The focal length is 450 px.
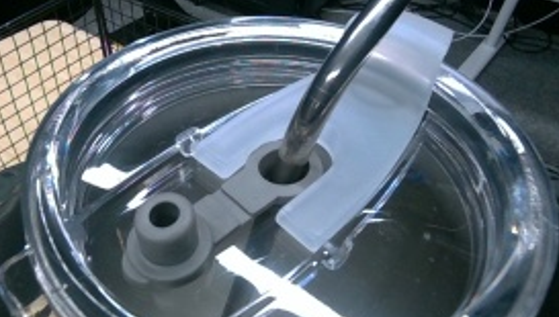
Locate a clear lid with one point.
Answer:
(289, 215)

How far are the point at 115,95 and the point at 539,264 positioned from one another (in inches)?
3.54

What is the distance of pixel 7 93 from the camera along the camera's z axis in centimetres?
45.7

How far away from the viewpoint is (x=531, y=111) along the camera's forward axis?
1.570 m

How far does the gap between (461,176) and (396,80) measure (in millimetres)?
25

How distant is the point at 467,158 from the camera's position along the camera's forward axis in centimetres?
10.1

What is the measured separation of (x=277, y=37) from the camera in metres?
0.132

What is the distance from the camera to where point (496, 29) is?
5.701ft

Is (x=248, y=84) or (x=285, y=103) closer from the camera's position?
(x=285, y=103)

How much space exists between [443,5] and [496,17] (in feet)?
0.779

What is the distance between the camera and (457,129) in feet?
0.338

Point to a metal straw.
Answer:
(369, 13)

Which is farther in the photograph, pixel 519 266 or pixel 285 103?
pixel 285 103

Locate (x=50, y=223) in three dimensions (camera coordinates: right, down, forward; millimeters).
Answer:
(-38, 11, 69)

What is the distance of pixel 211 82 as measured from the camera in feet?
0.417

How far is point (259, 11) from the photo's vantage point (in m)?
1.686

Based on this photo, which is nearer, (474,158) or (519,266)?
(519,266)

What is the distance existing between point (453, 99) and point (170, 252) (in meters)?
0.071

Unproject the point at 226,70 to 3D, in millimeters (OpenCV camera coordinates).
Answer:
(-16, -26, 129)
